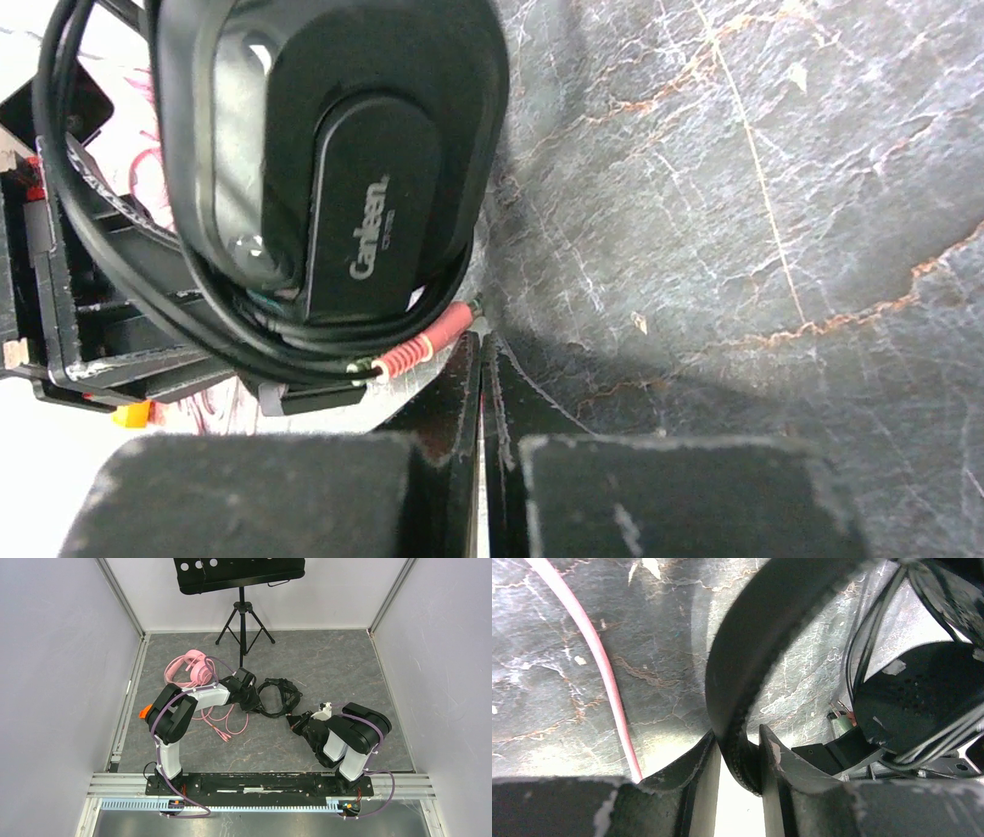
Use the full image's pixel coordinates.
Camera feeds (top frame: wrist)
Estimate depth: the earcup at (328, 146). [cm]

approximately 10.3 centimetres

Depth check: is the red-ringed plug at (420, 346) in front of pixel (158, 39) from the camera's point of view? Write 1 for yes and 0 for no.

0

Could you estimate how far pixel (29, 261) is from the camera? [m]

approximately 0.184 metres

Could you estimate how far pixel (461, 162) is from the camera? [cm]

approximately 12.0 centimetres

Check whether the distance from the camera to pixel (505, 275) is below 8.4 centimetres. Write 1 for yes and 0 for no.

0

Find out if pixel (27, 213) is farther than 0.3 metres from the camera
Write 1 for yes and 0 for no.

0

